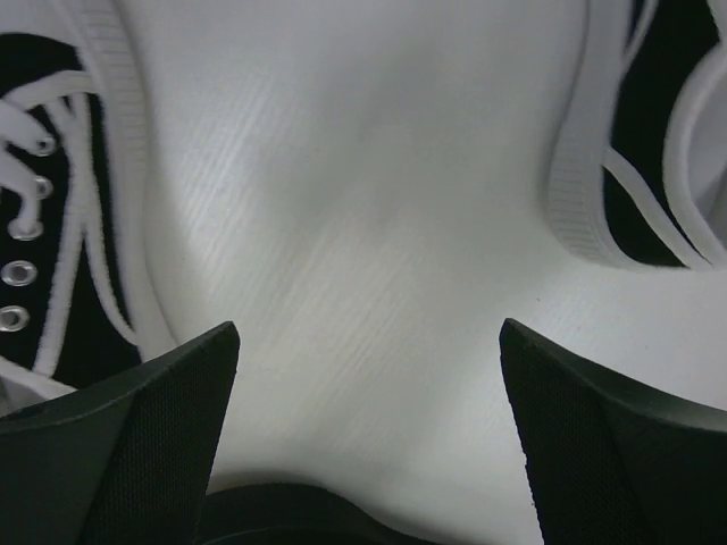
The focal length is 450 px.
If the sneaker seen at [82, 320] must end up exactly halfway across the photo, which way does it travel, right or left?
right
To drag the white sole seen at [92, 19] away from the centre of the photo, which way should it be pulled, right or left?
left
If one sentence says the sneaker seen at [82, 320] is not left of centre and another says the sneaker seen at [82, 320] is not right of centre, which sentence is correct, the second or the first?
the second
